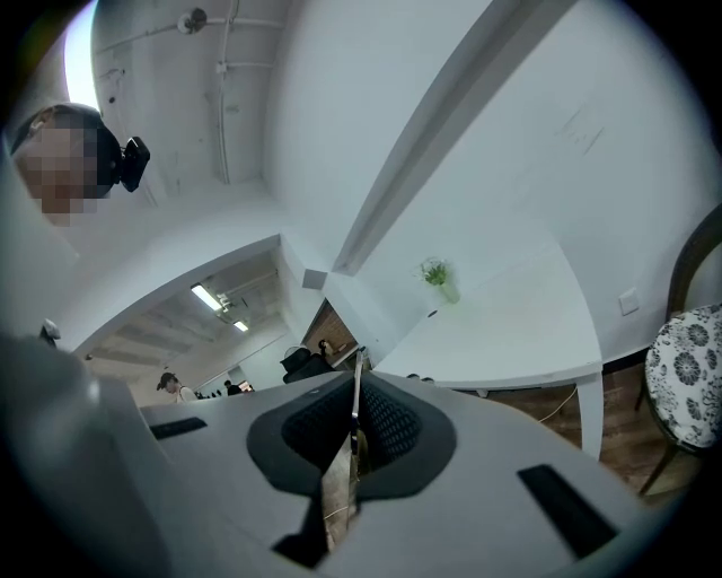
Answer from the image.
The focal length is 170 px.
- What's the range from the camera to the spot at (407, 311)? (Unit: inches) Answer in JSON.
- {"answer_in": 52.0}
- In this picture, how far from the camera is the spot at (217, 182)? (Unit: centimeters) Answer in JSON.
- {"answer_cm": 165.8}
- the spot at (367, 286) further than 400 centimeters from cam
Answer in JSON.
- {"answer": false}
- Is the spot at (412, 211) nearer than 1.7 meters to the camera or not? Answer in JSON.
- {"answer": true}
